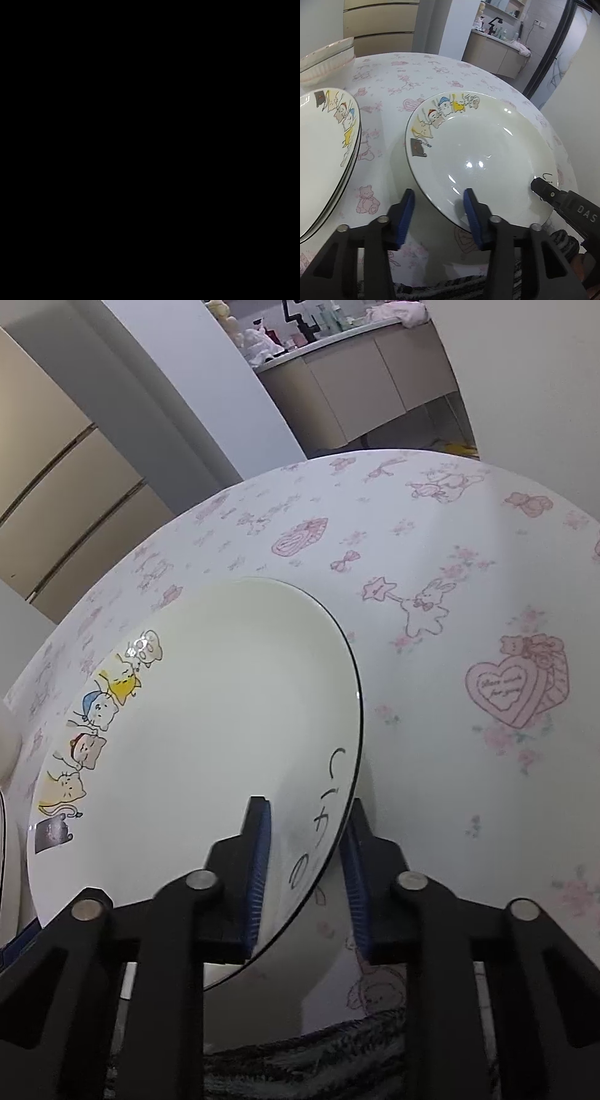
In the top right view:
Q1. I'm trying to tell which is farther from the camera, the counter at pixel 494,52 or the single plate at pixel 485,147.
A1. The counter

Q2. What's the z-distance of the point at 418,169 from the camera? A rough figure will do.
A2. 11 cm

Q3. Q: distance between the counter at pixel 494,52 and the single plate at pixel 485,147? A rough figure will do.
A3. 145 cm

